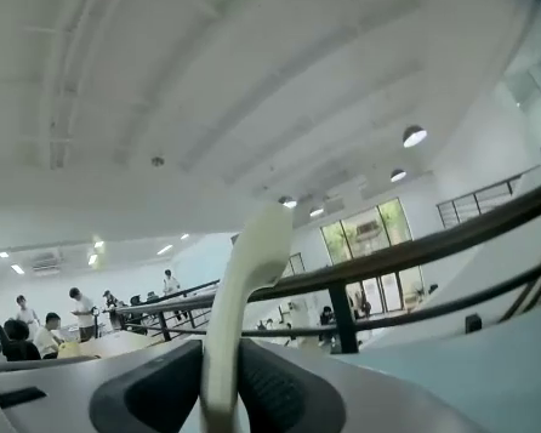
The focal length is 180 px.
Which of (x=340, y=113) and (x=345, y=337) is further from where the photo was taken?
(x=340, y=113)

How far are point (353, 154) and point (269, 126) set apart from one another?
3093 millimetres

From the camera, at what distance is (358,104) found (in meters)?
3.857

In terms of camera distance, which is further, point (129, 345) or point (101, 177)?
point (101, 177)

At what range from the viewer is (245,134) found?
3.845 m

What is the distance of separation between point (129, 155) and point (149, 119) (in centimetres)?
95.5

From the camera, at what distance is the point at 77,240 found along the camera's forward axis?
6.160 ft

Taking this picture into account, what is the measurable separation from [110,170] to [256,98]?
117.54 inches

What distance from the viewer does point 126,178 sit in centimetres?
288.2

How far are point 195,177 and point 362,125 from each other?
4.374 metres

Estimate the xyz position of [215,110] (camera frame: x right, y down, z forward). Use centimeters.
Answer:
(-87.7, -189.3, 300.0)

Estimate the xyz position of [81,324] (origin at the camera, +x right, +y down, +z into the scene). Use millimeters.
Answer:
(-3506, 1963, 1896)

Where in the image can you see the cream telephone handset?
[243, 295]

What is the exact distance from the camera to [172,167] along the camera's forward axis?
12.560ft

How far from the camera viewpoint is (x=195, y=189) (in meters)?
4.277

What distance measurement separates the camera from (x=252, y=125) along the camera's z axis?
369.0 centimetres

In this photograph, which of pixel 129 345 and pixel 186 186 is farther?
pixel 186 186

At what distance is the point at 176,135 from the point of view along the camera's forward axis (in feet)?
10.085
